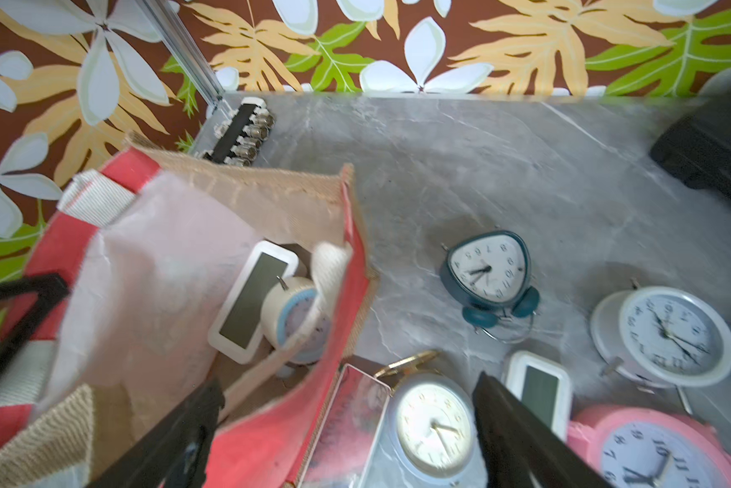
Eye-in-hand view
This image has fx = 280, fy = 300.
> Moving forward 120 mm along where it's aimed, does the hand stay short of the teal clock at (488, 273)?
Yes
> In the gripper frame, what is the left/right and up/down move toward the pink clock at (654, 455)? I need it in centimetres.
Right: 26.8 cm, down: 17.7 cm
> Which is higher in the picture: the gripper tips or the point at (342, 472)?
The gripper tips
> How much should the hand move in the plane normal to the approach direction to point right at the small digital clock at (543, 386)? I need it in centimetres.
Right: 19.6 cm, down: 15.6 cm
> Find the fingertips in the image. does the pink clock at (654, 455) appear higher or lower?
Lower
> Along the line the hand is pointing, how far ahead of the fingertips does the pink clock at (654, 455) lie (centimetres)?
Roughly 7.7 cm
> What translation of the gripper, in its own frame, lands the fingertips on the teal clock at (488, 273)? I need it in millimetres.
Right: 162 mm, down: 87 mm, forward: 203 mm
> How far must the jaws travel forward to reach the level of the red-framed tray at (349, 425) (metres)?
Roughly 0.133 m
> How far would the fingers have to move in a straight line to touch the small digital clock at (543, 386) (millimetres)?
Roughly 279 mm
